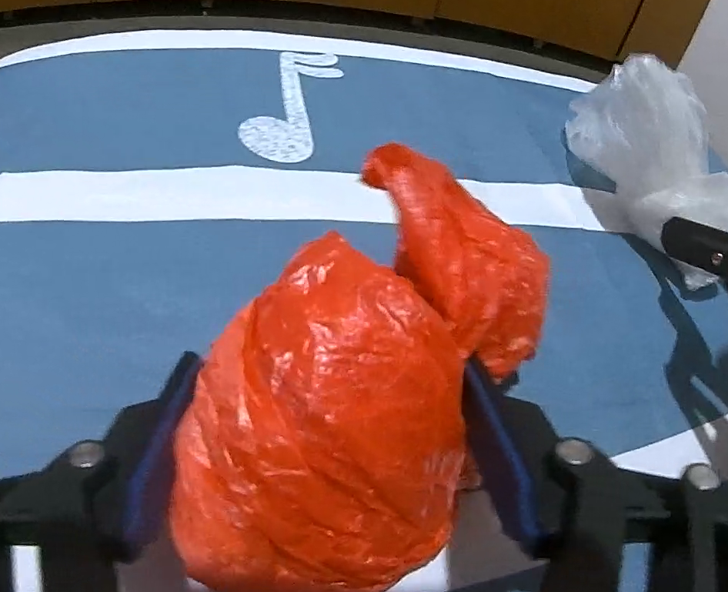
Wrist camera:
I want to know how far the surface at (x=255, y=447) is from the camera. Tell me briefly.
Somewhere near 83 mm.
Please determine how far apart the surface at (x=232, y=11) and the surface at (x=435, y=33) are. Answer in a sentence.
They're about 688 mm apart.
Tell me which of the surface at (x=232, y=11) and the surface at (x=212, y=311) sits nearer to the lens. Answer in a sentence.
The surface at (x=212, y=311) is the nearer one.
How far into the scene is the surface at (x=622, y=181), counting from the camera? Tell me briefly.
About 202 mm.
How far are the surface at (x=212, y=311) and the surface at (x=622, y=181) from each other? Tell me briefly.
approx 193 mm
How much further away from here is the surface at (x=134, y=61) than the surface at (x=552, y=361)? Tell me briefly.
About 57 mm.
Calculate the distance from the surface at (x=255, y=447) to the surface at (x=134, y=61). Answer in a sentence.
That's roughly 233 mm.
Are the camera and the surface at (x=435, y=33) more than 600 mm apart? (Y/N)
Y.
